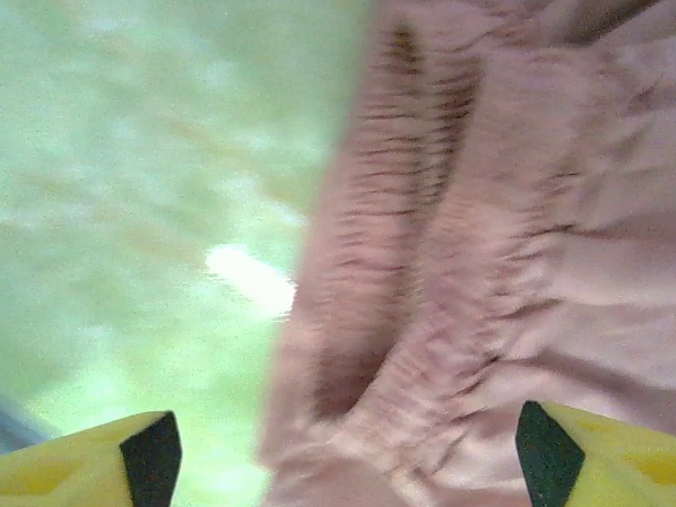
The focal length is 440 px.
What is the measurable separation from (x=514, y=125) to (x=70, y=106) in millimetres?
183

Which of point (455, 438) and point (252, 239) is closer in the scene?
point (455, 438)

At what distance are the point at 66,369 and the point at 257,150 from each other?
0.162m

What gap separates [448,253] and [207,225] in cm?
11.2

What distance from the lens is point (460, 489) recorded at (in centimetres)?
15.4

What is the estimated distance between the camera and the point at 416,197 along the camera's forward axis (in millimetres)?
154

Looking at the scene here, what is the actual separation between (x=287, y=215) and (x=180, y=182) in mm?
50

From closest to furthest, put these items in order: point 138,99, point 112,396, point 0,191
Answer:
1. point 138,99
2. point 0,191
3. point 112,396

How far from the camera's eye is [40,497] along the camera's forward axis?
0.199 ft

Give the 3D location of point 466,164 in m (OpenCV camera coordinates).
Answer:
(0.036, -0.025, 0.122)

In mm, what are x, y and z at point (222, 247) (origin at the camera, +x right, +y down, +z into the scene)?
(-52, -3, 199)

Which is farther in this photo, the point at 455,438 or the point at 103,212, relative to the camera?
the point at 103,212

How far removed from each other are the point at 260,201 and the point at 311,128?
38 mm

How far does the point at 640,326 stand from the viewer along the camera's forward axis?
0.138 m

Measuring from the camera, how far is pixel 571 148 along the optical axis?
115 mm

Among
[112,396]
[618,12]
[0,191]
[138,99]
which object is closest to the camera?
[618,12]

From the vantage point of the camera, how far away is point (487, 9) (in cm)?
13.1

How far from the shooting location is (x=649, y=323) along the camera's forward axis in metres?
0.137

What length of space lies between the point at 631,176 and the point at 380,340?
10.2cm

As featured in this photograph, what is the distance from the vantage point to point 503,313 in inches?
5.36

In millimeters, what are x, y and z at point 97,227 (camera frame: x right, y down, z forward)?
(-113, -12, 207)

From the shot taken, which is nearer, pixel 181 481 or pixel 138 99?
pixel 138 99

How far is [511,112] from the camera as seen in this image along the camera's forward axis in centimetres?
11.4
